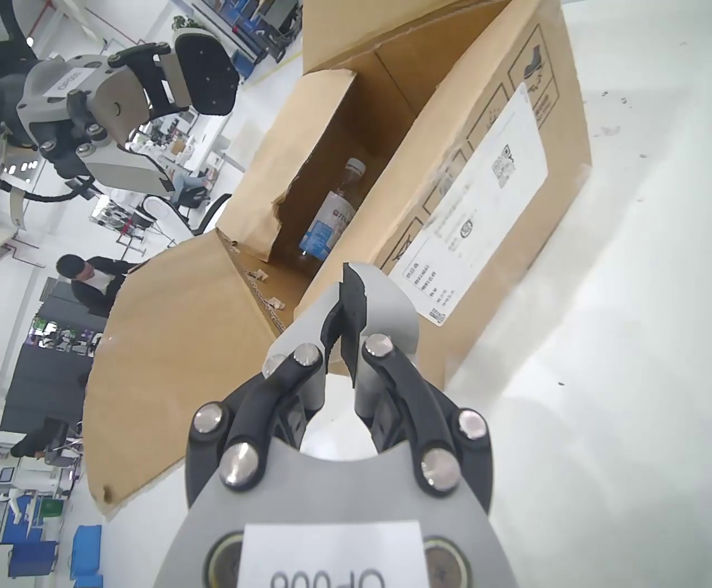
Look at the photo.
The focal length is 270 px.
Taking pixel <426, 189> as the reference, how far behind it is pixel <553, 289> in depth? 6.9cm.
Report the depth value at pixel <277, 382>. 7.5cm.
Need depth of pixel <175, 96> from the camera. 19.2cm.
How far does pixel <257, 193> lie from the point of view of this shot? 30.2cm.
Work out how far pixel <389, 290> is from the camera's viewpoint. 9.9cm.
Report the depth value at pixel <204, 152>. 174.6cm.
